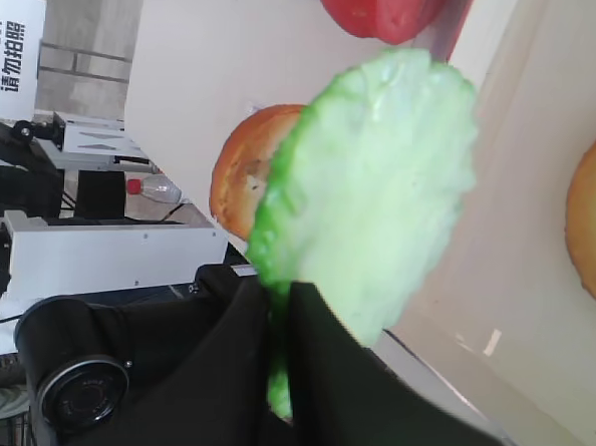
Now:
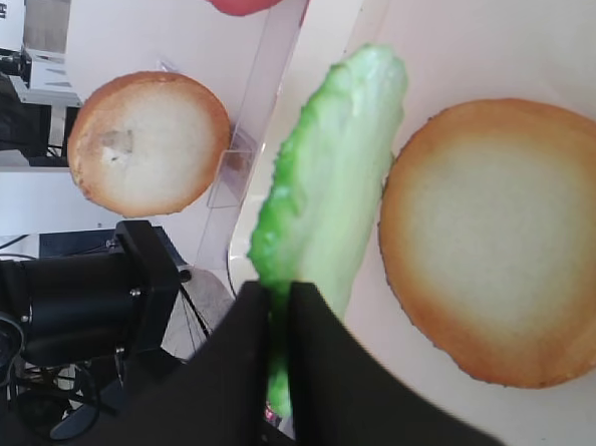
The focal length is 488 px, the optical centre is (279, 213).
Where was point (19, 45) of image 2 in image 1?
[31, 115]
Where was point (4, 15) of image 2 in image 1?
[17, 88]
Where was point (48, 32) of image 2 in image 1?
[59, 102]
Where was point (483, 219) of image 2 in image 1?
out of view
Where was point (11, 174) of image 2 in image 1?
[55, 233]
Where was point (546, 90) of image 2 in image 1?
out of view
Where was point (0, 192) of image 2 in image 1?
[43, 252]
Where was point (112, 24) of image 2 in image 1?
[188, 77]
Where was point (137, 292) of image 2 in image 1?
hidden
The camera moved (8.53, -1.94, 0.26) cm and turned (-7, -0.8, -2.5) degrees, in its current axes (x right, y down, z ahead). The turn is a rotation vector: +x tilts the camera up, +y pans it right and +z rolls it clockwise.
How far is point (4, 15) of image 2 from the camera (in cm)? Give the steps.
In image 1: (17, 88)
Lens distortion: small
With the camera's turn undone = (17, 88) rotated by (7, 0.8, 2.5) degrees = (22, 12)
Parallax in x = 22 - 4 = 18 px
Pixels from centre = 22 - 279 = -257 px
Depth = (focal length * move right - pixels from centre * move ahead) / parallax = (488 * 8.53 - (-257) * 0.26) / 18 = (4162.64 - (-66.82)) / 18 = 4229.46 / 18 = 235.0 cm
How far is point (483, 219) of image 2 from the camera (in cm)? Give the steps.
In image 1: out of view, so can't triangulate
Depth by eye: about 17.2 cm
